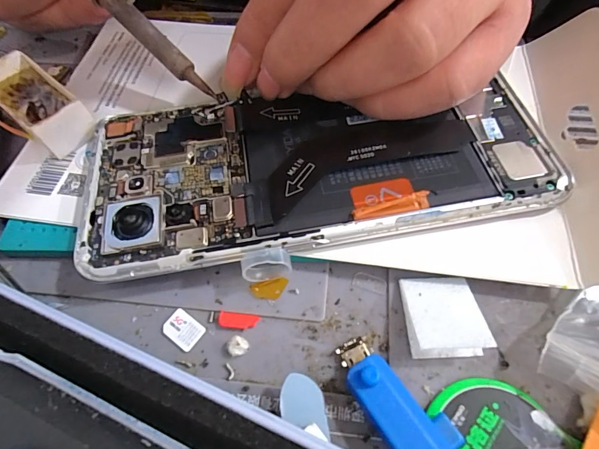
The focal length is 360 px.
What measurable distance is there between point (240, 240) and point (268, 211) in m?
0.013

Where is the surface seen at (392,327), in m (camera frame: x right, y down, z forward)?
(0.029, 0.032, 0.113)

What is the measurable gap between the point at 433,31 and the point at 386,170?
43mm

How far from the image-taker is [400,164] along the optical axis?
0.410 ft

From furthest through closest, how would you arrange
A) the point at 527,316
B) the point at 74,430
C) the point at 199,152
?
the point at 199,152 > the point at 527,316 > the point at 74,430

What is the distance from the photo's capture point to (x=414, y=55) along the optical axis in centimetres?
10.3

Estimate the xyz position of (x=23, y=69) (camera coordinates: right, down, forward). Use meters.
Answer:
(-0.118, -0.066, 0.154)

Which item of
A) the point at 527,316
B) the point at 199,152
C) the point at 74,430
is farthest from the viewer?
the point at 199,152

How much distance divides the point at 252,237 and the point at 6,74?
0.431 ft

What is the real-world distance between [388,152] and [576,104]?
0.252ft

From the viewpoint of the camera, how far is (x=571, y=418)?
3.86 inches

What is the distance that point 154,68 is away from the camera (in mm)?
170

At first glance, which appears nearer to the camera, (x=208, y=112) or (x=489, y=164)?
(x=489, y=164)

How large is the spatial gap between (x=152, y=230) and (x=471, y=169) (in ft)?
0.358

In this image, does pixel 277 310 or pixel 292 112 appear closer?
pixel 277 310

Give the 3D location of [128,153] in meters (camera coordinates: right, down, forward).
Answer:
(-0.065, -0.027, 0.138)

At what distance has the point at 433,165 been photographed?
0.125 metres

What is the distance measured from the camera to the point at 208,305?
12.0 cm

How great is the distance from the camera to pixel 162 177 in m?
0.131

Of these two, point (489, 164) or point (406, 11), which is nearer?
point (406, 11)

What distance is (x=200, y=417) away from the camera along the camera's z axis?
0.255ft

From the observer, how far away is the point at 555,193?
0.118 meters
